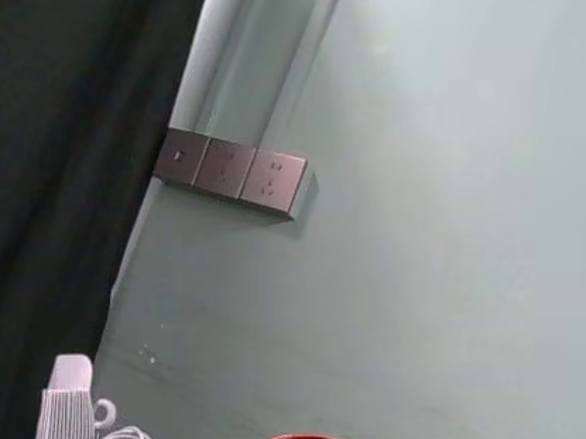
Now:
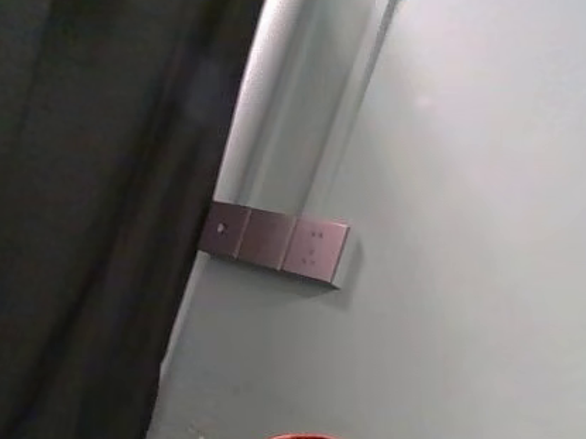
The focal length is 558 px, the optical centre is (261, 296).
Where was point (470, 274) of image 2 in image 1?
[416, 210]
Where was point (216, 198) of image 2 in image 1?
[172, 125]
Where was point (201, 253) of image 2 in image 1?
[154, 179]
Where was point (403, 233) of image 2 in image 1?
[356, 170]
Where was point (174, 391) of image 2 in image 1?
[124, 314]
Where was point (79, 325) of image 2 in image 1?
[31, 243]
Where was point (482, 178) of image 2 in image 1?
[431, 123]
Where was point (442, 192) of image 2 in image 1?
[394, 134]
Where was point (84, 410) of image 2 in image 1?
[33, 329]
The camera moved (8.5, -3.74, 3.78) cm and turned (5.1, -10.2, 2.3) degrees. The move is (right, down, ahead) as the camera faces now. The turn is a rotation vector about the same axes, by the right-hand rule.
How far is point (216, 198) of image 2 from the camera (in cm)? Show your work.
In image 1: (172, 125)
Lens distortion: small
Without the rotation = (172, 125) rotated by (-5.1, 10.2, -2.3) degrees = (267, 182)
Parallax in x = 267 - 216 = 51 px
Pixels from centre = 267 - 261 = 6 px
Depth = (focal length · move right - pixels from centre · move ahead) / parallax = (558 · 8.5 - 6 · 3.78) / 51 = (4743 - 22.68) / 51 = 4720.32 / 51 = 92.6 cm
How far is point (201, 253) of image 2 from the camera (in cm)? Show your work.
In image 1: (154, 179)
Lens distortion: small
Without the rotation = (154, 179) rotated by (-5.1, 10.2, -2.3) degrees = (252, 234)
Parallax in x = 252 - 201 = 51 px
Pixels from centre = 252 - 261 = -9 px
Depth = (focal length · move right - pixels from centre · move ahead) / parallax = (558 · 8.5 - (-9) · 3.78) / 51 = (4743 - (-34.02)) / 51 = 4777.02 / 51 = 93.7 cm
